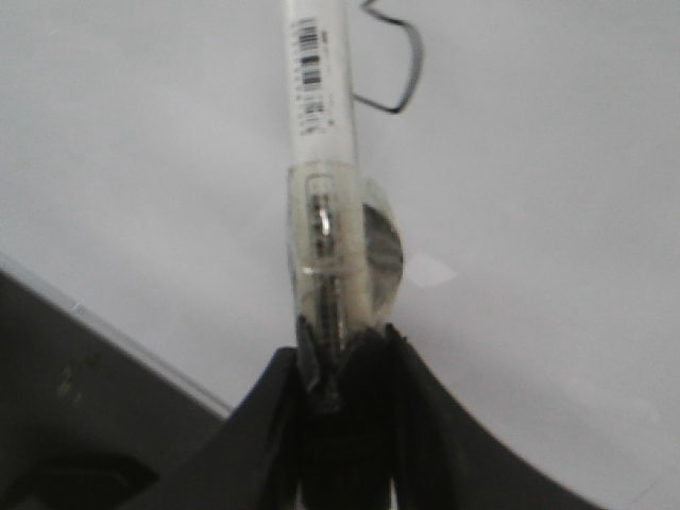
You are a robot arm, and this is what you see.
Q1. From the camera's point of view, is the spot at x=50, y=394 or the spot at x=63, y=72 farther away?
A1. The spot at x=50, y=394

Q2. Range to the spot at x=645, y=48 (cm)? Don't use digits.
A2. Sixteen centimetres

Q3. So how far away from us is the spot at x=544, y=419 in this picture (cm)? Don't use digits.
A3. Twenty-five centimetres

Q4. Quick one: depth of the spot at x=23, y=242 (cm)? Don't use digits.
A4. Thirty-nine centimetres

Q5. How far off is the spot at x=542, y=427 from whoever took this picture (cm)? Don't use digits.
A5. Twenty-six centimetres

